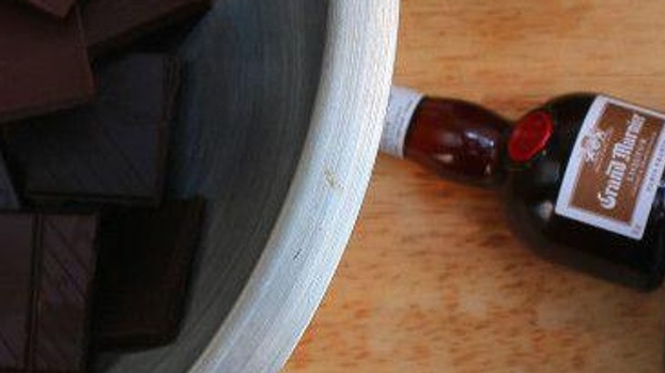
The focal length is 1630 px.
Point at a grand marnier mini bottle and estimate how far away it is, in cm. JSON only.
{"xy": [566, 175], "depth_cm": 45.9}
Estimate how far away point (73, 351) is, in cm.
43.8
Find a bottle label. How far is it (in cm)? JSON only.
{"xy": [617, 166], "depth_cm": 45.7}
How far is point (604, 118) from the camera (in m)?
0.464
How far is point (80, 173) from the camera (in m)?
0.461
